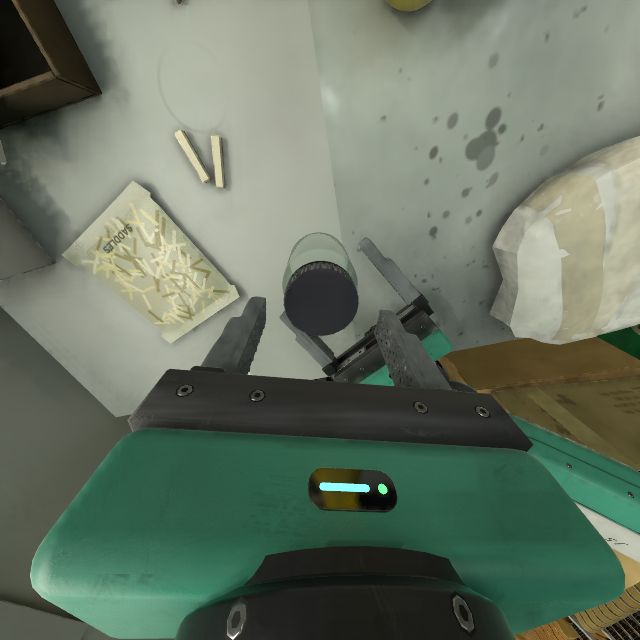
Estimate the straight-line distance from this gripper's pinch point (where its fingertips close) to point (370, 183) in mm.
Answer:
165

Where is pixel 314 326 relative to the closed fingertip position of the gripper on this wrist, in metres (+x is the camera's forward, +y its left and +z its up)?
(0.025, 0.006, -0.008)

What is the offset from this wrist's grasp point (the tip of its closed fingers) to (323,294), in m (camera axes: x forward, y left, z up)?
(0.011, -0.001, 0.016)

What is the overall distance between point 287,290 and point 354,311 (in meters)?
0.054

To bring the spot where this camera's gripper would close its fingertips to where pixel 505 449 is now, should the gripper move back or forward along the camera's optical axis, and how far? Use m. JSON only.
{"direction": "back", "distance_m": 0.099}

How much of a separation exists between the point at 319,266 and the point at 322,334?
0.056m

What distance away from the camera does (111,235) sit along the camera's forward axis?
25.6 centimetres

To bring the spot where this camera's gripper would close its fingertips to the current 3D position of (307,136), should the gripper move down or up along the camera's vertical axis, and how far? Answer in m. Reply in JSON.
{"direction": "up", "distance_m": 0.169}

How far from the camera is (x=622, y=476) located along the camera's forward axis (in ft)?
0.687

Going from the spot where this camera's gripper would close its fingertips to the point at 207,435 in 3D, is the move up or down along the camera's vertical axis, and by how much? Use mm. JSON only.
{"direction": "down", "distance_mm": 31}

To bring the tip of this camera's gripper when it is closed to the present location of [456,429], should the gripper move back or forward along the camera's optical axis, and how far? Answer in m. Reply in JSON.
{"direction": "back", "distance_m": 0.097}

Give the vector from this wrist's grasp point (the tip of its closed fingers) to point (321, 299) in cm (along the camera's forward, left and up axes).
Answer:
(1.3, 0.1, 1.3)

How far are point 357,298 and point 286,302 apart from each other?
5.4cm

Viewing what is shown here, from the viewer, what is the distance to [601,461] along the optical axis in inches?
8.55

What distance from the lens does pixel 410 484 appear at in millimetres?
53

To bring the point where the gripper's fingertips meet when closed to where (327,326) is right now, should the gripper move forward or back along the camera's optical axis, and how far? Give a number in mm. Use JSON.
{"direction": "forward", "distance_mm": 25}

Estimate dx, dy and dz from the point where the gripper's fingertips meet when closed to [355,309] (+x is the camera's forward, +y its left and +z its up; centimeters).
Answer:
(1.8, -2.6, 0.5)

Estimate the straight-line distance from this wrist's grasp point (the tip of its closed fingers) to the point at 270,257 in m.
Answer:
0.145

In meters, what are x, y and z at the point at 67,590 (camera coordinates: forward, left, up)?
(0.037, 0.040, -0.042)

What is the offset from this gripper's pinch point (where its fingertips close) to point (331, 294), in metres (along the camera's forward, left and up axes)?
(0.011, -0.007, 0.016)
